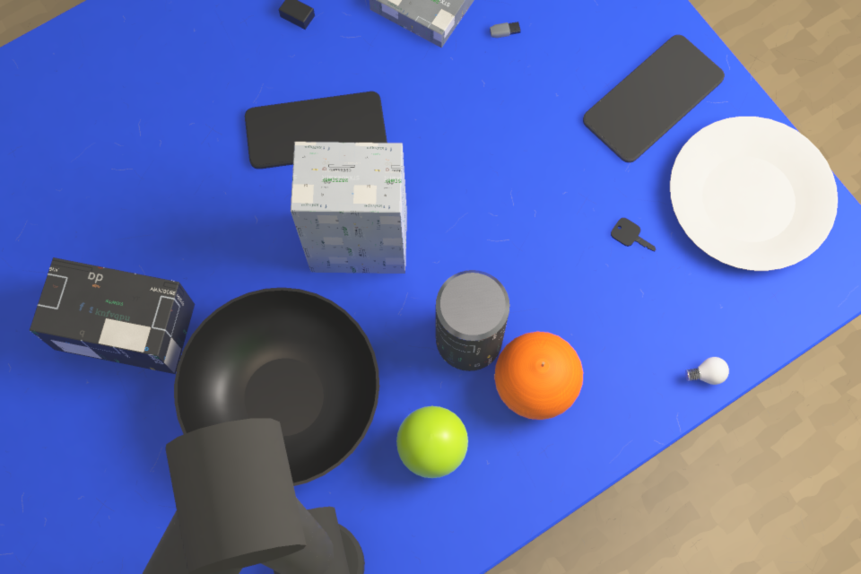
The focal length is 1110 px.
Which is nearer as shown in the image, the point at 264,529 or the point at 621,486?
the point at 264,529

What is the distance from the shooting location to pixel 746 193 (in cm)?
114.7

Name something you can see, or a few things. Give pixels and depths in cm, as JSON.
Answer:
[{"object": "USB stick", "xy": [504, 30], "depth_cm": 120.0}, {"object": "ball", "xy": [432, 441], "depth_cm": 100.7}]

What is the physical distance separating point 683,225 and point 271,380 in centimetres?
43.8

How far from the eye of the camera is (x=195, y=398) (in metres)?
1.06

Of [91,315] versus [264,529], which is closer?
[264,529]

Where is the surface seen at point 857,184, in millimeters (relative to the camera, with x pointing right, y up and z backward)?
(728, 175, -1898)

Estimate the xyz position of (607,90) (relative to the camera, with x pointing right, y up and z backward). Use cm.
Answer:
(18.9, 21.0, -118.9)

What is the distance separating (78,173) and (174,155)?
10.1 centimetres

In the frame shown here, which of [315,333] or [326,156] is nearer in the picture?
[326,156]

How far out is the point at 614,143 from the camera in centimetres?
116.0

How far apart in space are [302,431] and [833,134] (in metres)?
1.25

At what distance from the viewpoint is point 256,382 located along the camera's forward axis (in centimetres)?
108.8

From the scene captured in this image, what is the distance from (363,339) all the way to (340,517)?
16.9cm

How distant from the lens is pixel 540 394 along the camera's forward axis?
3.333ft

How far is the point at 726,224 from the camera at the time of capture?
1136 mm

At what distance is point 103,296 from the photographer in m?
1.04

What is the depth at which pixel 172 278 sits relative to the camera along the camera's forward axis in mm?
1126
